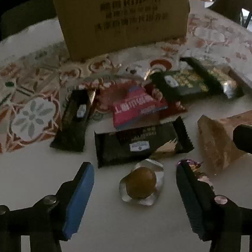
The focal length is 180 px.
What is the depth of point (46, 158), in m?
0.18
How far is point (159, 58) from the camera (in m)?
0.28
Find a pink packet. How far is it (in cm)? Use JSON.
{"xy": [137, 108], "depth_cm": 18.2}
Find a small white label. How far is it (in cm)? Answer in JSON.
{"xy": [141, 143], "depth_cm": 16.8}
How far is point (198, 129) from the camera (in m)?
0.18
